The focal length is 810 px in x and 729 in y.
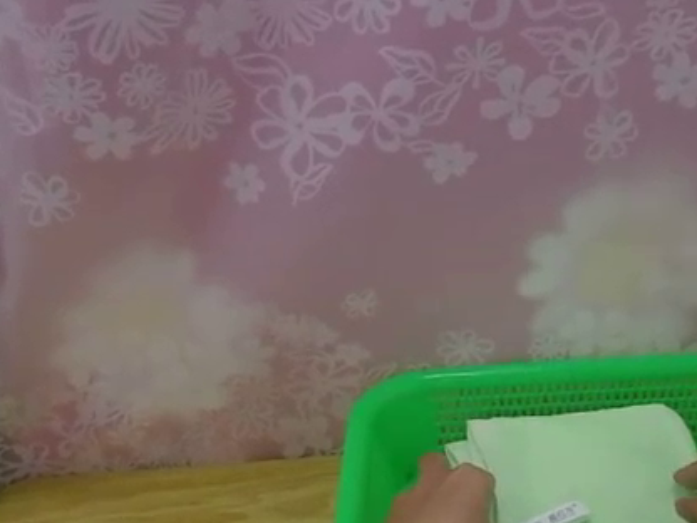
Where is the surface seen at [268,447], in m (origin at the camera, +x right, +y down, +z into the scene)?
(-0.072, 0.186, 0.734)

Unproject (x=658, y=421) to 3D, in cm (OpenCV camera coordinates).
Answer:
(23.4, 13.3, 60.0)

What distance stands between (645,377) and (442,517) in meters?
0.292

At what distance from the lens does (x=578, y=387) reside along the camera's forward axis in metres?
0.660

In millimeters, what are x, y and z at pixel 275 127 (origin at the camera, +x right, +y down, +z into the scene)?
(-51, -104, 566)

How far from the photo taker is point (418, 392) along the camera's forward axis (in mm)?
663

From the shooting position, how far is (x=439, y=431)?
67.7cm

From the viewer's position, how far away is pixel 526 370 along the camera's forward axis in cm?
66.0

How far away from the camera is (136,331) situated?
658 mm

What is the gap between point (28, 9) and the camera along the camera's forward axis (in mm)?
463

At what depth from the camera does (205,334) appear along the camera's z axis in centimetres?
65.3

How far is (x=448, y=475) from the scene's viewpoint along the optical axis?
0.470 metres

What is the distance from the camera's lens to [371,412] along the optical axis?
0.628 m
